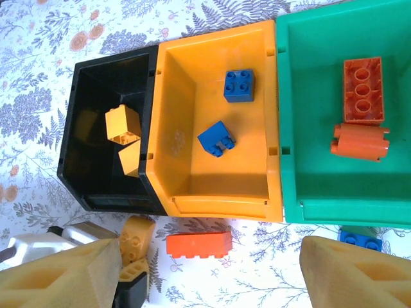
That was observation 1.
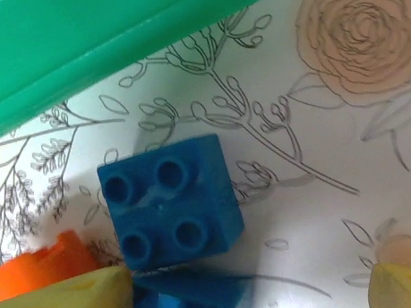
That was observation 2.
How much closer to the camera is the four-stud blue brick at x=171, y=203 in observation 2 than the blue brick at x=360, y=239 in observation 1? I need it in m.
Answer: 0.122 m
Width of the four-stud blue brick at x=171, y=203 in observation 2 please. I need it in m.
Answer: 0.035 m
